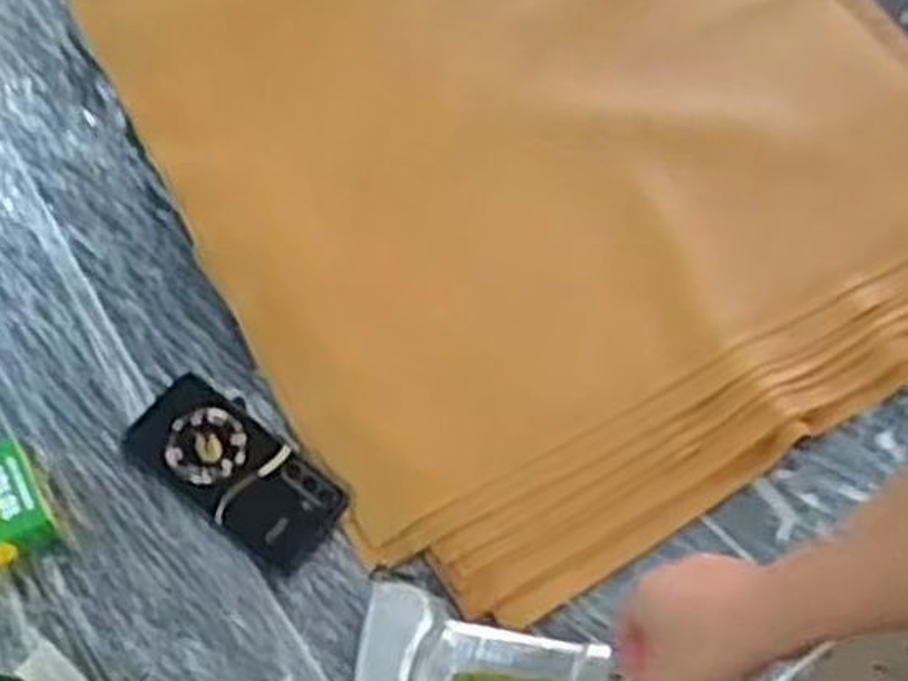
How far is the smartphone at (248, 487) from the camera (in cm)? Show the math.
Opposite edges: (151, 403), (325, 544)
Actual size parallel to the image plane ≈ 16.5 cm
Apparent size = √((325 - 151)² + (544 - 403)²) = 224 px
Focal length ≈ 1250 px
Distance from the camera = focal length × actual size / apparent size = 1250 × 16.5 / 224 = 92.1 cm
